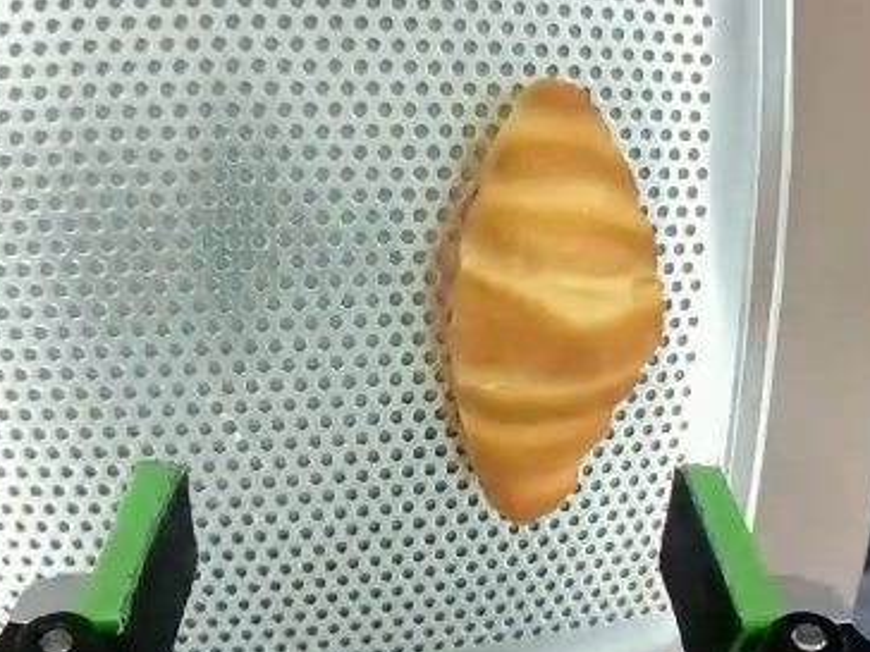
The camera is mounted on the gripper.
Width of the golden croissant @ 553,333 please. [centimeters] 6.5 cm
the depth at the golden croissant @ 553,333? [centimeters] 24.7 cm
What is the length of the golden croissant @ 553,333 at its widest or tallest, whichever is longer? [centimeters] 14.0 cm
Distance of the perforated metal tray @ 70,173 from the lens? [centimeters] 25.6 cm
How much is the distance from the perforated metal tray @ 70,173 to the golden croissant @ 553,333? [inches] 6.2 in
